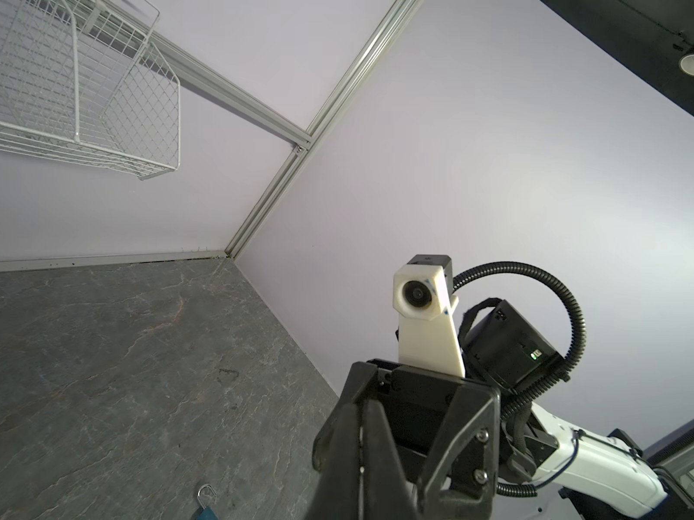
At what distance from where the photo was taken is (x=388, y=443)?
75mm

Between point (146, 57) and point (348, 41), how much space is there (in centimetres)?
43.1

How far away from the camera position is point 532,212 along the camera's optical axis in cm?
63.3

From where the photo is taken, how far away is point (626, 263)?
582 millimetres

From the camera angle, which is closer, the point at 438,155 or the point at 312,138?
the point at 438,155

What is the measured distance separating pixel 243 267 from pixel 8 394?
55.7 centimetres

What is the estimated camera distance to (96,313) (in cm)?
49.8

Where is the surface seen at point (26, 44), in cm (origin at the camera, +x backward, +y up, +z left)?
(-32.9, 22.2, 35.2)

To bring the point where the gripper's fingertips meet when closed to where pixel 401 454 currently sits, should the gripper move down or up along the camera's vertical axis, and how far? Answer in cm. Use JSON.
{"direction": "down", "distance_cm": 7.1}

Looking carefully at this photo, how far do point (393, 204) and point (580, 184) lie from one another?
1.308ft

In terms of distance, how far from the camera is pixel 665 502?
0.323 m

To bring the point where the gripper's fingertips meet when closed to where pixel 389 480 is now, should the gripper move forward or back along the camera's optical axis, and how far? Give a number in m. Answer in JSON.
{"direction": "back", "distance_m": 0.031}

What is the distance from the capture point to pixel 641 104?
1.827 feet

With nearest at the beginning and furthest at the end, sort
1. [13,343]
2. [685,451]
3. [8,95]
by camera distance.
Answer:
[8,95], [13,343], [685,451]

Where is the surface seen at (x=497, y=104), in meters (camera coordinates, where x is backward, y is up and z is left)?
(-0.644, 0.328, -0.340)

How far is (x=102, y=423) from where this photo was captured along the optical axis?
403mm

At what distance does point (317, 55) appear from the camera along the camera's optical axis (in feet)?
2.036

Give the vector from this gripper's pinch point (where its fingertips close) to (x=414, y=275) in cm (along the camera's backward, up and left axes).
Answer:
(-9.8, 4.0, -4.3)

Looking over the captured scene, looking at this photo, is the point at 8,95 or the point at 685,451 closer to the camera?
the point at 8,95

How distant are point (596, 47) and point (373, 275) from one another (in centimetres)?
65.4

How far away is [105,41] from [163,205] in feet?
1.023

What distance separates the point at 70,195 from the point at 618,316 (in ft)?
3.407

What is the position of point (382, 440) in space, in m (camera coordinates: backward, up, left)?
(-0.076, -0.043, -0.009)

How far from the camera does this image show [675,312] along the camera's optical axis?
558mm

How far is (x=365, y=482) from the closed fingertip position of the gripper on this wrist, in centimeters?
3.0

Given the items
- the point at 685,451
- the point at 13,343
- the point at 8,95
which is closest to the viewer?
the point at 8,95

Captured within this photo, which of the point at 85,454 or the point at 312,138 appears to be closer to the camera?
the point at 85,454
